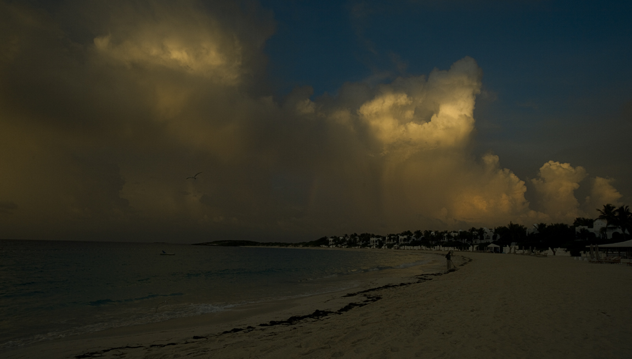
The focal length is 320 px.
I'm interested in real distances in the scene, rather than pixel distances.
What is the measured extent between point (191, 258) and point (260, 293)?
5722 centimetres

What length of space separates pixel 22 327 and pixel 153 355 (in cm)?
805

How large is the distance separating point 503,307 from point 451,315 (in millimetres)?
2226

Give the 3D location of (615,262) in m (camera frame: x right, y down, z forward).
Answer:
(30.64, 8.48, 33.25)

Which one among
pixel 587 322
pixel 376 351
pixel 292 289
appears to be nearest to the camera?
pixel 376 351

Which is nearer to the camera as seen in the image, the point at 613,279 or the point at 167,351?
the point at 167,351

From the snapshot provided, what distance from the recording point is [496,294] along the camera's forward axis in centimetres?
1409

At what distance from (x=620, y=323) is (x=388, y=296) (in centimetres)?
880

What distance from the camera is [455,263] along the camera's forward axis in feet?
153

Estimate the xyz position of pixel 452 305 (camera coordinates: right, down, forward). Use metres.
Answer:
(5.02, 4.63, 11.91)

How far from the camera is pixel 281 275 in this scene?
33.2 m

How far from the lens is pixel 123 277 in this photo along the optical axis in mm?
31000

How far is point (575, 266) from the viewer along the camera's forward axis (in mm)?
30500

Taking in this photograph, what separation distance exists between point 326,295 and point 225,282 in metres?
12.1

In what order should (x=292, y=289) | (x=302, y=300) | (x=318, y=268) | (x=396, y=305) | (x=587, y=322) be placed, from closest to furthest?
(x=587, y=322) < (x=396, y=305) < (x=302, y=300) < (x=292, y=289) < (x=318, y=268)

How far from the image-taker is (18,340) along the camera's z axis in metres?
10.2

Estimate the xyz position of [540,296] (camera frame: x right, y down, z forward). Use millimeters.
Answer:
(9094, 4742, 13180)

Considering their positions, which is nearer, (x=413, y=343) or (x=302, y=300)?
(x=413, y=343)

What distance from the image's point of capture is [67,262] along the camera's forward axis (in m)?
51.9

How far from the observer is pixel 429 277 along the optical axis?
26641mm

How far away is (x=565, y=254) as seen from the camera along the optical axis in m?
57.5

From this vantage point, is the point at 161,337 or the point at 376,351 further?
the point at 161,337

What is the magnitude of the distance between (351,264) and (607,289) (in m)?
40.9
